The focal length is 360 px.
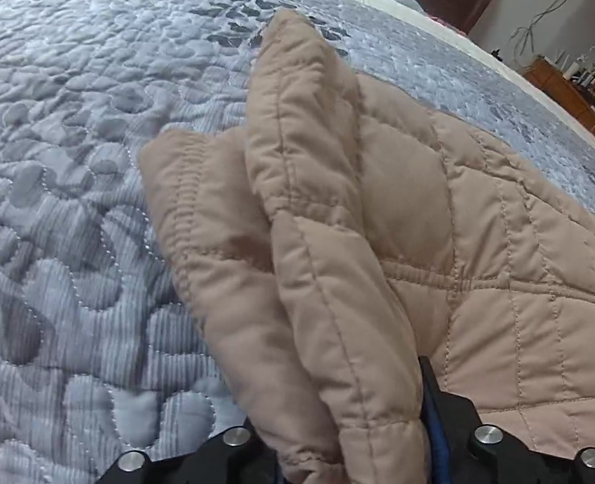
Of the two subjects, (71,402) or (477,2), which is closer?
(71,402)

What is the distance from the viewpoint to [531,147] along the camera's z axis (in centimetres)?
35.4

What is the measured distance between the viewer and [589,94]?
2054 millimetres

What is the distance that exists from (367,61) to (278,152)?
0.848 ft

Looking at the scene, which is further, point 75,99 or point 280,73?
point 75,99

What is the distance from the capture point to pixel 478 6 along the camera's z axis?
6.639 feet

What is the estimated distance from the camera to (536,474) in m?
0.05

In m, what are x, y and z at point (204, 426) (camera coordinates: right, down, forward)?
(-0.030, 0.055, 0.097)

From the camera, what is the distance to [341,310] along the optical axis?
3.11 inches

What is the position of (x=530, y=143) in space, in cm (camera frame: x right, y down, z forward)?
(27.6, -12.8, 35.9)

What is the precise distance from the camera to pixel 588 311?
0.13m

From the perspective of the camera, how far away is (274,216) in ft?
0.30

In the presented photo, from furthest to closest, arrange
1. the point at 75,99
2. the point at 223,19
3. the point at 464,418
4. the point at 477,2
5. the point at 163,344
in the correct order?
the point at 477,2 → the point at 223,19 → the point at 75,99 → the point at 163,344 → the point at 464,418

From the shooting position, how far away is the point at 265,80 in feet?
0.37

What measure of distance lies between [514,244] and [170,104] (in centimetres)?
18.2

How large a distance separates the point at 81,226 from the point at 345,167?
9.8 cm

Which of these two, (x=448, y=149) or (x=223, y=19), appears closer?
(x=448, y=149)

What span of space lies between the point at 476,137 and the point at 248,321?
0.520ft

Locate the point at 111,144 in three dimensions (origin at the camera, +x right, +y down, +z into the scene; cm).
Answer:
(-8.6, -4.5, 14.5)

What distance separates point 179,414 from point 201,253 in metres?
0.05

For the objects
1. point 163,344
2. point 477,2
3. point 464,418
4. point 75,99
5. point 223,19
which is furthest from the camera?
point 477,2

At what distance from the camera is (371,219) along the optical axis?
115 millimetres

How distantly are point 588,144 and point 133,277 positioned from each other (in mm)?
830
